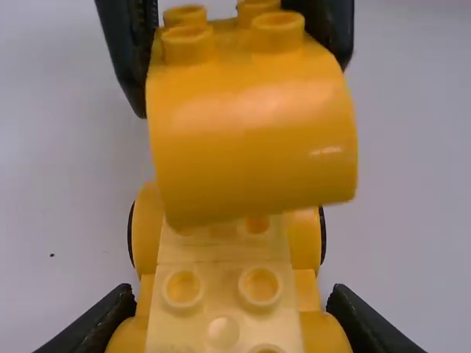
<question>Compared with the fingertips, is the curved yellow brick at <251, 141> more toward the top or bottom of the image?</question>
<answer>top</answer>
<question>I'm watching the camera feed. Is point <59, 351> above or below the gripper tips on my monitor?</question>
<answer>below</answer>
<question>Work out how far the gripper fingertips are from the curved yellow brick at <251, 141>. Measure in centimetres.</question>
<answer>approximately 6 cm</answer>
